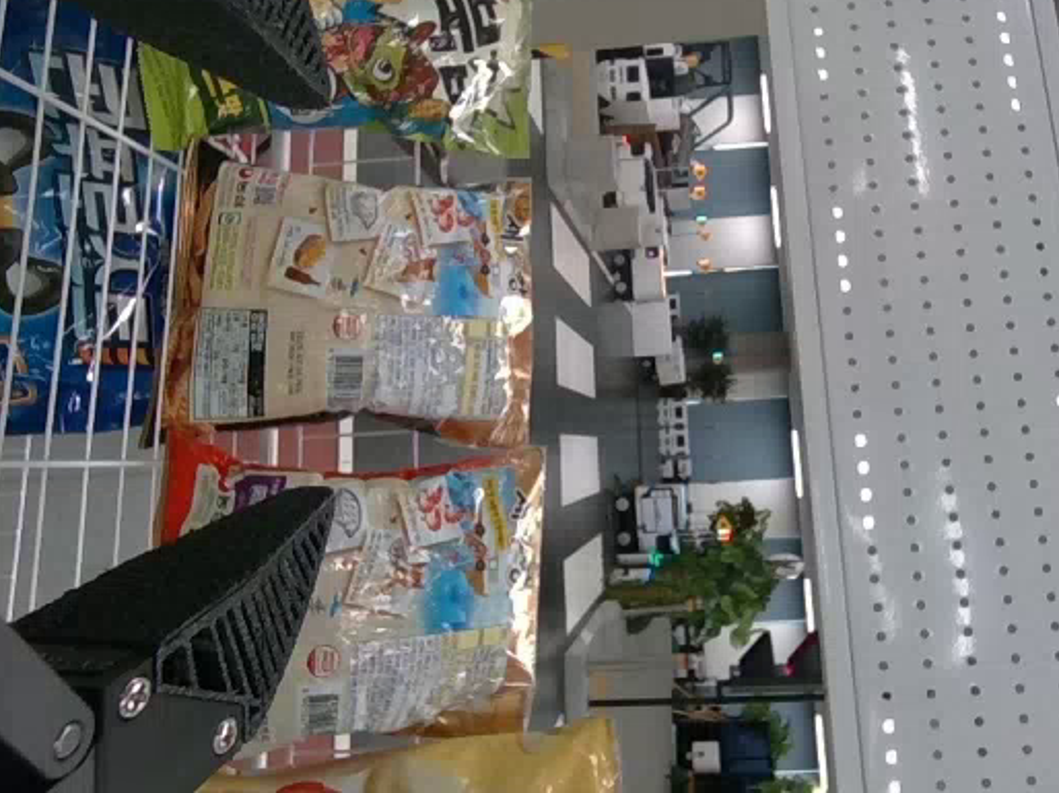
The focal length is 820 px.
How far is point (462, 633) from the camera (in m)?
0.43
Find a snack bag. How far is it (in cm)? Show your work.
Pixel: (421, 623)
Endpoints: (340, 732), (354, 477)
Apparent size = sqrt((354 - 340)**2 + (732 - 477)**2) = 255 px
True size ~ 12.5 cm
Depth = focal length * true size / apparent size = 820 * 12.5 / 255 = 40.2 cm
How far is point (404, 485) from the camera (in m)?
0.44
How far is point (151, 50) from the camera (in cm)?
43.3
